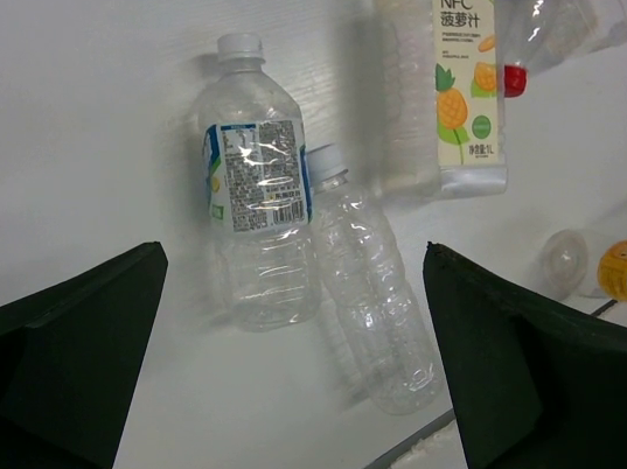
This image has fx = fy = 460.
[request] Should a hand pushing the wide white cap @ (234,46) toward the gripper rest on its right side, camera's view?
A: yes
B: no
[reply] B
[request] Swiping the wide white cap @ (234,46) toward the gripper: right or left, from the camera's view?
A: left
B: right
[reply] B
